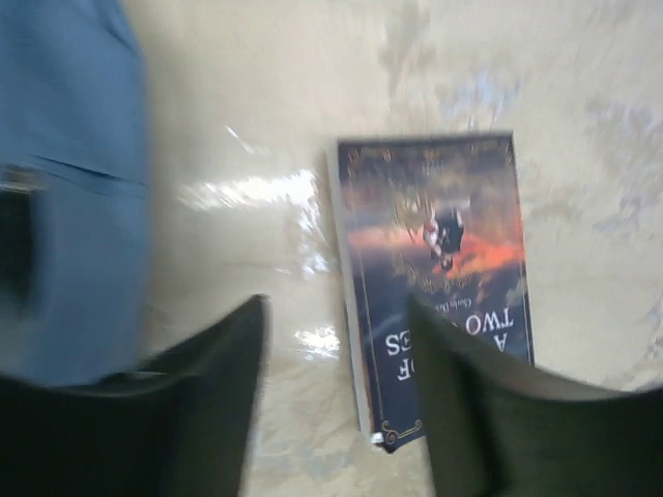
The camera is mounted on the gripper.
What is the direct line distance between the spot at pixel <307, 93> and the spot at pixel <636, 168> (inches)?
roughly 12 in
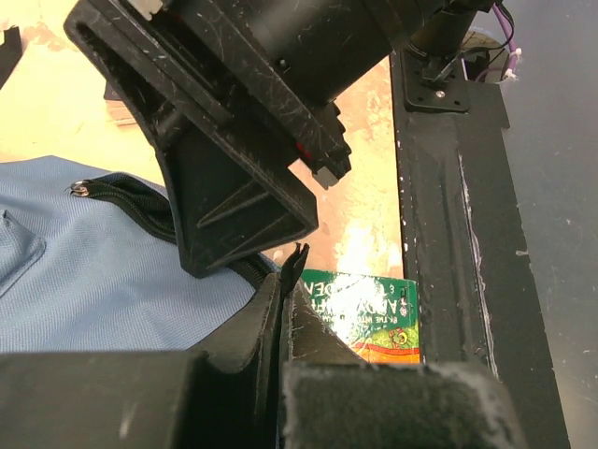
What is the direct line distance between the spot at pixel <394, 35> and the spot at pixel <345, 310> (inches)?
roughly 8 in
